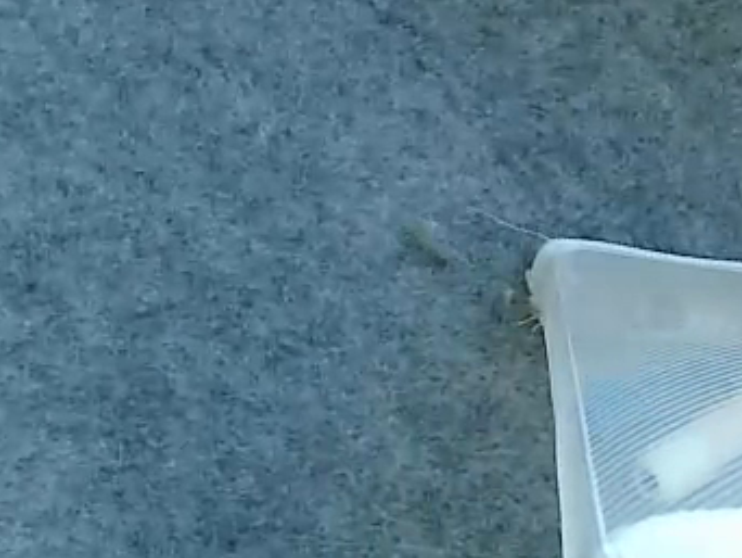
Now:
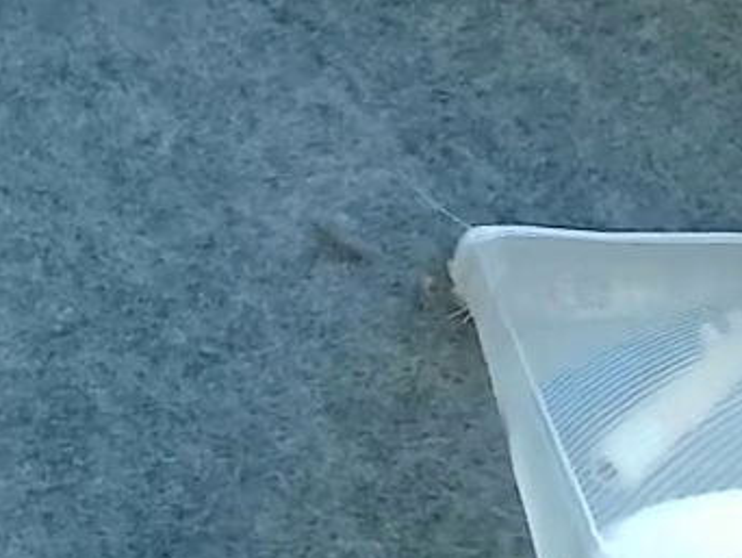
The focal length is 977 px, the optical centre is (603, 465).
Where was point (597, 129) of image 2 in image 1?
[688, 156]
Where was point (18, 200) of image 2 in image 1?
[113, 179]
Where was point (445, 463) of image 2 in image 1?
[513, 475]
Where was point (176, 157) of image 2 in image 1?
[272, 149]
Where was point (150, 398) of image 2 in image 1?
[228, 386]
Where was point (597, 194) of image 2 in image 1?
[682, 221]
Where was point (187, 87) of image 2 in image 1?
[288, 81]
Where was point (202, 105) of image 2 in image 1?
[301, 100]
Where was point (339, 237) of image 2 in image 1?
[426, 242]
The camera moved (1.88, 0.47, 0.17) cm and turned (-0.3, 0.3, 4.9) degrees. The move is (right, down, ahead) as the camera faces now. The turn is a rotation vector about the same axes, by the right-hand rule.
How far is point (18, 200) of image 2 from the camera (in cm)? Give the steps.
Same point in image 1: (113, 179)
Lens distortion: small
Corrected for the turn = (113, 179) rotated by (0.3, -0.3, -4.9) degrees = (83, 216)
Parallax in x = 83 - 18 = 65 px
Pixels from centre = 83 - 603 = -520 px
Depth = (focal length × move right - pixels from centre × move ahead) / parallax = (977 × 1.88 - (-520) × 0.17) / 65 = (1836.76 - (-88.4)) / 65 = 1925.16 / 65 = 29.6 cm
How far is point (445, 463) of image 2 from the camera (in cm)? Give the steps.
Same point in image 1: (513, 475)
Lens distortion: small
Corrected for the turn = (513, 475) rotated by (0.3, -0.3, -4.9) degrees = (509, 478)
Parallax in x = 509 - 445 = 64 px
Pixels from centre = 509 - 603 = -94 px
Depth = (focal length × move right - pixels from centre × move ahead) / parallax = (977 × 1.88 - (-94) × 0.17) / 64 = (1836.76 - (-15.98)) / 64 = 1852.74 / 64 = 28.9 cm
